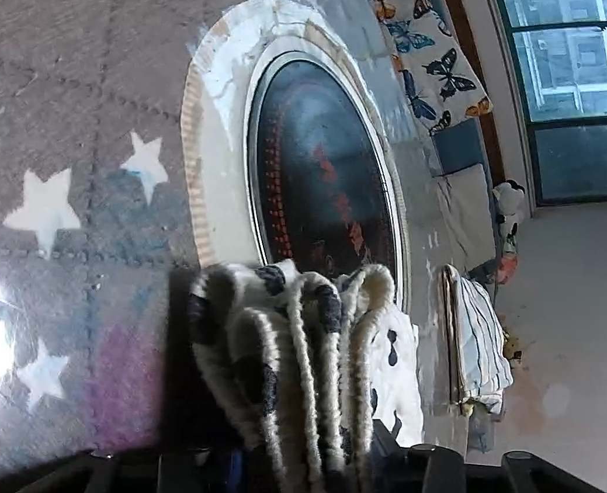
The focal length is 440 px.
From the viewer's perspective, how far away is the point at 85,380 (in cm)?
10.7

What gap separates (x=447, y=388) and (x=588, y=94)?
9.229ft

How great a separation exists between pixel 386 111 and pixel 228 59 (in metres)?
0.284

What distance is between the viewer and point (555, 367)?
2013mm

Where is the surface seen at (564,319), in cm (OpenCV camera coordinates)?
(152.8, 37.4, 221.4)

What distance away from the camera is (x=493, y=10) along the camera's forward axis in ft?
7.020

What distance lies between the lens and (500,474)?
0.255 feet

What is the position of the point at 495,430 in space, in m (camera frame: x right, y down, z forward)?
(0.972, 0.893, 1.899)

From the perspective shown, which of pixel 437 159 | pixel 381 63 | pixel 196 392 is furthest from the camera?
pixel 437 159

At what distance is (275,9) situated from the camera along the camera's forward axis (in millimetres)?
255

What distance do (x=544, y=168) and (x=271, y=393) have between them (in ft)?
10.896

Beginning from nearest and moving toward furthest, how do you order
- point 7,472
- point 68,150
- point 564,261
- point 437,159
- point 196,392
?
point 7,472 → point 68,150 → point 196,392 → point 437,159 → point 564,261

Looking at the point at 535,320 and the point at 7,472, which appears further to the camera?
the point at 535,320

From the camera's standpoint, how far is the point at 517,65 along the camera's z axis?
2.412 meters

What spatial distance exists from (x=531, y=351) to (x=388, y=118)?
2198 millimetres

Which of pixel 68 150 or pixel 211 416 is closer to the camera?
pixel 68 150

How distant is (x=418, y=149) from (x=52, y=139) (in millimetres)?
534

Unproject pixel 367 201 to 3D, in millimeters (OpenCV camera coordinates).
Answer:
(52, -38, 362)

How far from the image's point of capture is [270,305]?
121 mm

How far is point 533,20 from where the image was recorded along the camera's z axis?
2239 millimetres

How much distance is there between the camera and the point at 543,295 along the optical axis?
241.0cm

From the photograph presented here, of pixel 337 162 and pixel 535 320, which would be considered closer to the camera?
pixel 337 162

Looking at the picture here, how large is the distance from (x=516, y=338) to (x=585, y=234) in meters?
1.078
